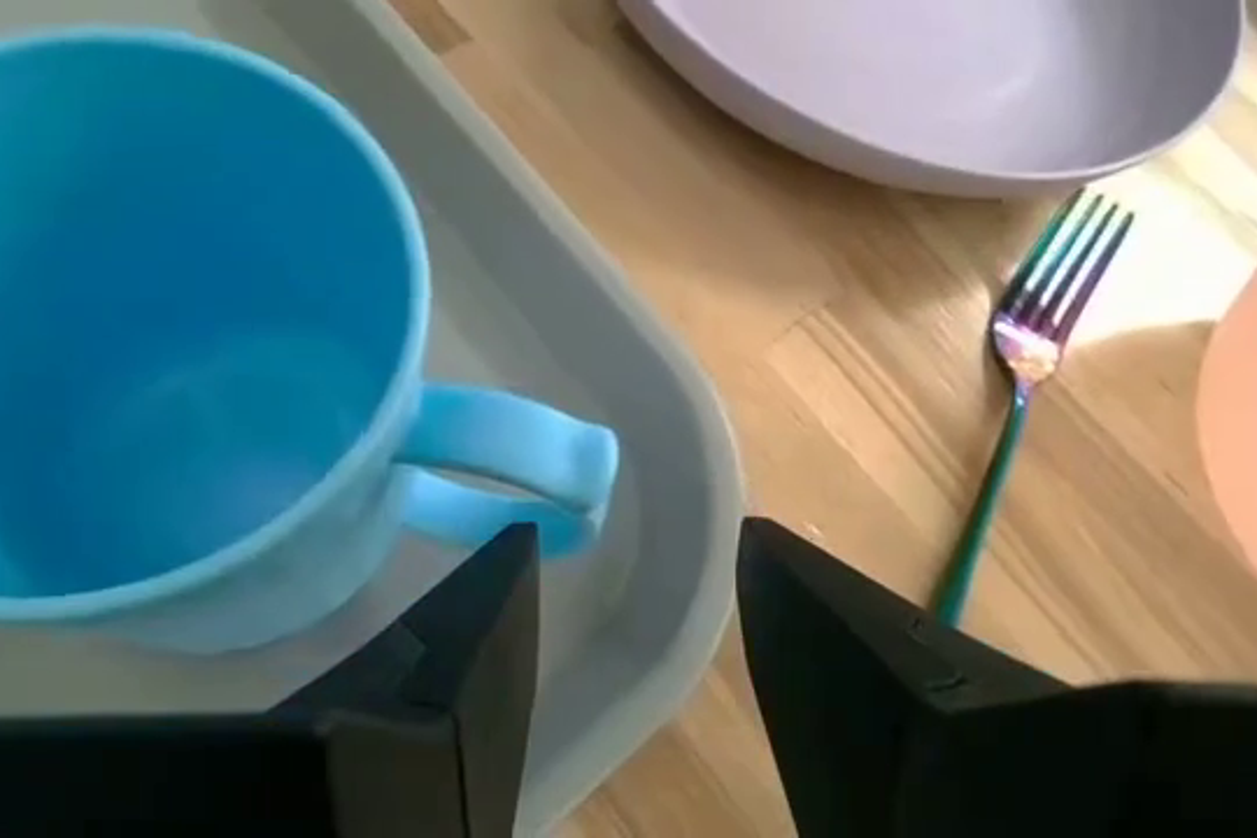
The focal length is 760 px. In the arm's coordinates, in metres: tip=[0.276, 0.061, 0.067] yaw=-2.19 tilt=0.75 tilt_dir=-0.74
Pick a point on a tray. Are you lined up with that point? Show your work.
Tray: at (638, 594)
Spot straight below the gripper: (566, 623)
Error right in the image ≈ 0.018 m
Error up in the image ≈ 0.007 m
Image right, in the arm's axes = (cos(yaw), sin(yaw)) = (cos(-2.19), sin(-2.19)) = (-0.580, -0.814)
Image up, in the arm's axes = (-sin(yaw), cos(yaw)) = (0.814, -0.580)
Move = error right × image right + error up × image up = 0.018 × (-0.580, -0.814) + 0.007 × (0.814, -0.580) = (-0.005, -0.019) m
Target = tip + move = (0.276, 0.061) + (-0.005, -0.019) = (0.271, 0.042) m
Distance to move = √((-0.005)² + (-0.019)²) = 0.01965 m
Lined up (within 0.02 m)? 0.01965 < 0.02, so yes
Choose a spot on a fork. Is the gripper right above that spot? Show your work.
Fork: at (1057, 275)
Spot straight below the gripper: (566, 623)
Error right in the image ≈ 0.165 m
Error up in the image ≈ 0.116 m
Image right, in the arm's axes = (cos(yaw), sin(yaw)) = (cos(-2.19), sin(-2.19)) = (-0.580, -0.814)
Image up, in the arm's axes = (-sin(yaw), cos(yaw)) = (0.814, -0.580)
Move = error right × image right + error up × image up = 0.165 × (-0.580, -0.814) + 0.116 × (0.814, -0.580) = (-0.001, -0.202) m
Target = tip + move = (0.276, 0.061) + (-0.001, -0.202) = (0.275, -0.141) m
Distance to move = √((-0.001)² + (-0.202)²) = 0.202 m
Lined up (within 0.02 m)? 0.202 ≥ 0.02, so no
